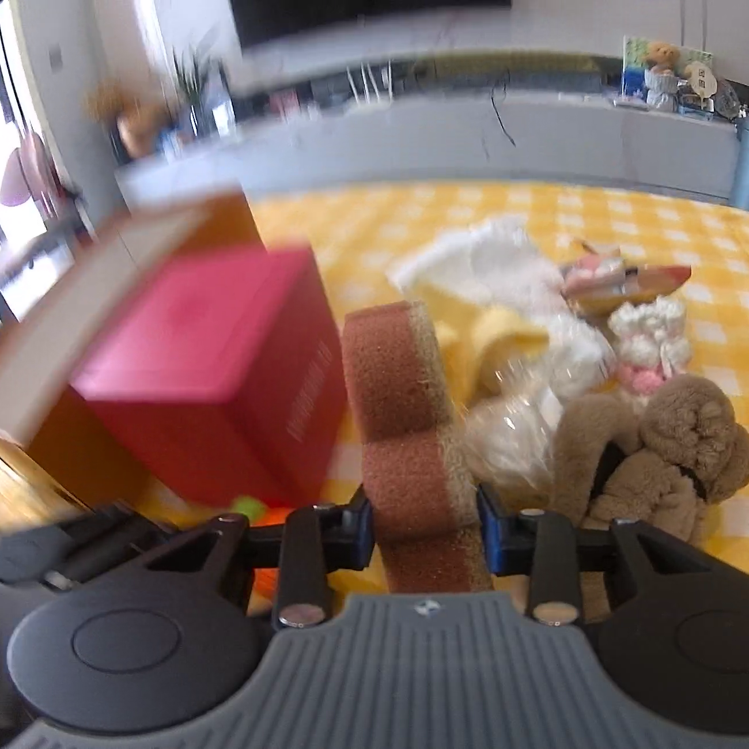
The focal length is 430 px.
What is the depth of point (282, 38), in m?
1.28
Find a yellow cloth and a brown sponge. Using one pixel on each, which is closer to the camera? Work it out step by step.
Yellow cloth: pixel (499, 339), depth ≈ 20.9 cm
Brown sponge: pixel (419, 484), depth ≈ 10.8 cm
Depths: 10.8 < 20.9
Closer: brown sponge
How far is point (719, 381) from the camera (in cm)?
26.0
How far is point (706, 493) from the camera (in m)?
0.17
